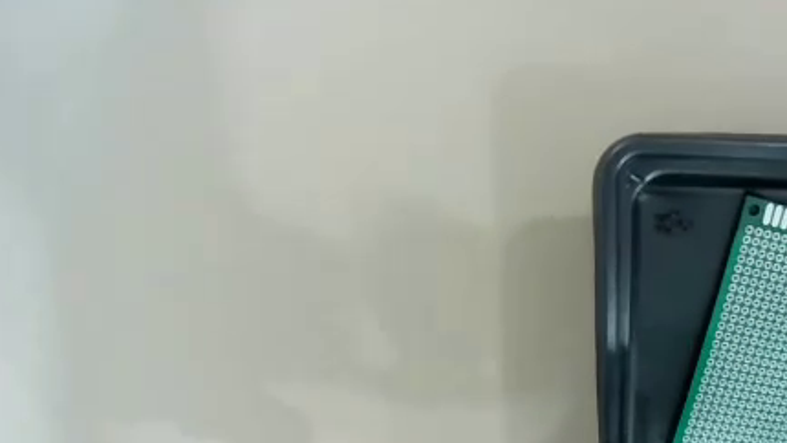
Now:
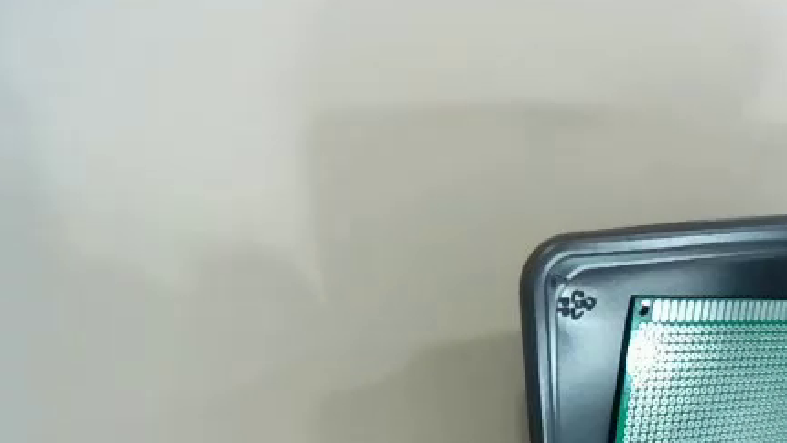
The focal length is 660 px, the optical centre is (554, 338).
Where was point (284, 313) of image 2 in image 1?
[267, 227]
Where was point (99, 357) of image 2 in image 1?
[105, 280]
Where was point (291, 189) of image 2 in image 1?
[262, 97]
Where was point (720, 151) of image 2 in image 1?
out of view
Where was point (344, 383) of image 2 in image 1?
[334, 299]
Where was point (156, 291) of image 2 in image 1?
[147, 213]
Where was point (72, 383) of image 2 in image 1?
[86, 305]
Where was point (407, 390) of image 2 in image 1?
[402, 307]
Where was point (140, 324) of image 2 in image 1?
[136, 246]
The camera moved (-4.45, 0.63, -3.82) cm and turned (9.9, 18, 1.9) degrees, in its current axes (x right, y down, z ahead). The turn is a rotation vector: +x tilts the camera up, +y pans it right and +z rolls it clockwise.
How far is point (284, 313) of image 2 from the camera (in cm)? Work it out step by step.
In image 1: (267, 227)
Lens distortion: too large to triangulate
Estimated depth ≈ 16.2 cm
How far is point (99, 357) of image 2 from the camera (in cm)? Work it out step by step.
In image 1: (105, 280)
Lens distortion: too large to triangulate
Estimated depth ≈ 14.4 cm
